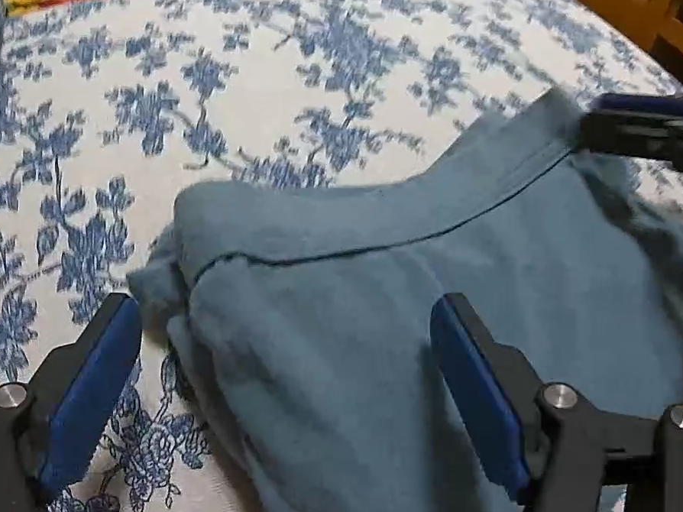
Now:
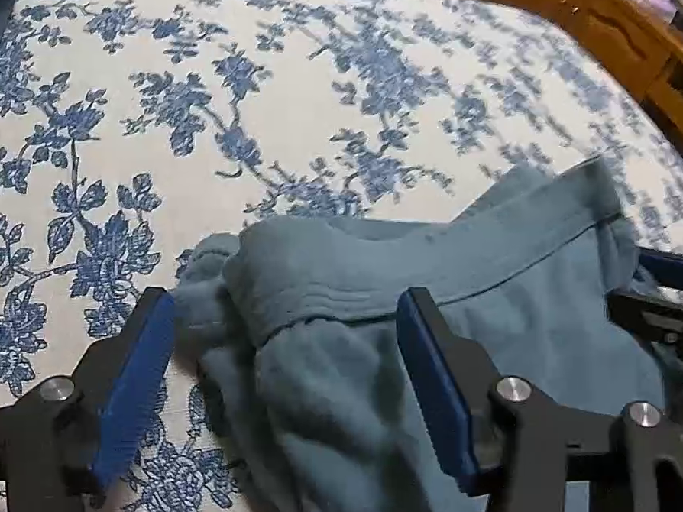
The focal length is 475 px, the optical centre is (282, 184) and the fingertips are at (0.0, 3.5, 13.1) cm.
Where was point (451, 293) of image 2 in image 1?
[405, 237]
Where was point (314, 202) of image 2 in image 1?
[277, 179]
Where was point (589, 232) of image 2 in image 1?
[561, 164]
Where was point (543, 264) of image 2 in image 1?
[511, 203]
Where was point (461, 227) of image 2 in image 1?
[417, 178]
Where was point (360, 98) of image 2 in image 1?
[324, 78]
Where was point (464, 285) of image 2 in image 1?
[419, 229]
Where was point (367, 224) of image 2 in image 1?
[327, 191]
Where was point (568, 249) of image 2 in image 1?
[538, 184]
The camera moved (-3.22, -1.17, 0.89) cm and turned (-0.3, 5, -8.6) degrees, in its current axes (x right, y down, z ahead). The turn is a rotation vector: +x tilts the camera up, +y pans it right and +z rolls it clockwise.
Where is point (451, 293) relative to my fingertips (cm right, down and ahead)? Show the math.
In image 1: (405, 237)
Lens distortion: too large to triangulate
Depth ≈ 14.5 cm
Right of the camera ≈ 5.5 cm
Down from the camera ≈ 3.6 cm
From the fingertips = (right, down, depth) - fingertips = (5.5, 3.6, 14.5) - (0.0, 3.5, 13.1) = (5.5, 0.1, 1.4) cm
Between the fingers? no
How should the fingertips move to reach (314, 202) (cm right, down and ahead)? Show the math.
In image 1: (277, 179)
Lens distortion: small
Without the rotation = (277, 179) rotated by (0.3, -5, 8.6) degrees = (237, 173)
Shift in x = 237 - 314 = -77 px
Pixels from centre = 237 - 282 = -45 px
Depth = (focal length × move right - pixels from centre × move ahead) / shift = (475 × (-3.22) - (-45) × 0.89) / (-77) = (-1529.5 - (-40.05)) / (-77) = -1489.45 / (-77) = 19.3 cm
Right of the camera = (x - centre x) × depth / focal length = (314 - 282) × 19.3 / 475 = 1.3 cm
Down from the camera = (y - centre y) × depth / focal length = (202 - 184) × 19.3 / 475 = 0.7 cm
From the fingertips = (right, down, depth) - fingertips = (1.3, 0.7, 19.3) - (0.0, 3.5, 13.1) = (1.3, -2.8, 6.2) cm
Between the fingers? no
